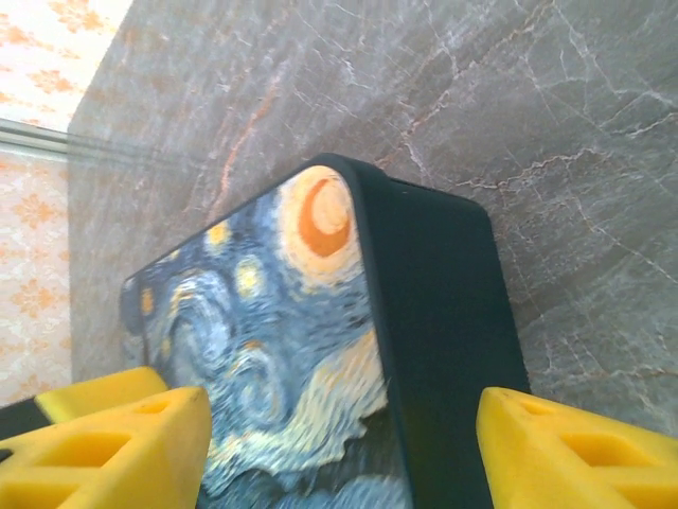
The z-distance from the camera to the spot at [31, 244] is 0.640 metres.
Measured from the camera, the spot at [288, 361] is 0.115 metres away.
In camera coordinates, the spot at [639, 445] has a depth of 0.066 metres.
Measured from the camera, the spot at [617, 227] is 0.125 metres away.
The z-distance from the camera to the spot at [576, 120] is 0.134 metres.
The spot at [475, 237] lies at roughly 0.139 metres from the camera.
The spot at [450, 197] has a depth from the camera of 0.139 metres.
A straight line from the spot at [450, 197] to the spot at [576, 120] would be 0.047 metres long.
